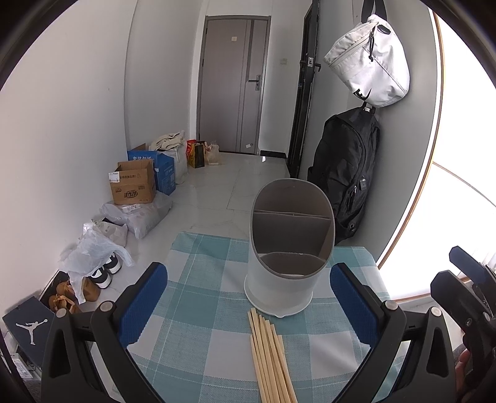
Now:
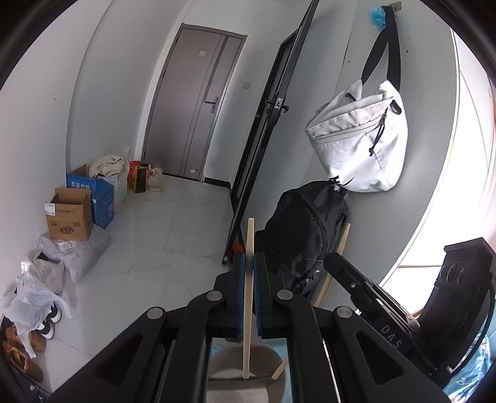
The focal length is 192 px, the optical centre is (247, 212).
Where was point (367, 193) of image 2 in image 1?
[390, 105]
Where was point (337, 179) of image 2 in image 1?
[359, 92]
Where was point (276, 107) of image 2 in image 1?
[309, 65]
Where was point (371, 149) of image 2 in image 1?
[371, 57]
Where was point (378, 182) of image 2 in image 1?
[392, 88]
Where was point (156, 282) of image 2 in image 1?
[218, 234]
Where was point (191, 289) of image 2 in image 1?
hidden
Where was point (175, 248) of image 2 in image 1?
[236, 207]
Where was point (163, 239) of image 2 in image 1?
[224, 201]
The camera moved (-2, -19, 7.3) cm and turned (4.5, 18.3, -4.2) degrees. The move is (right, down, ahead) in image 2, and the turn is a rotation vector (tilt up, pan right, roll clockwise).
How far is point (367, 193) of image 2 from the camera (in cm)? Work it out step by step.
In image 1: (390, 105)
Lens distortion: too large to triangulate
Estimated depth ~ 42.9 cm
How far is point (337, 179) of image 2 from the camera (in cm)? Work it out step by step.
In image 1: (359, 92)
Lens distortion: too large to triangulate
Estimated depth ~ 39.4 cm
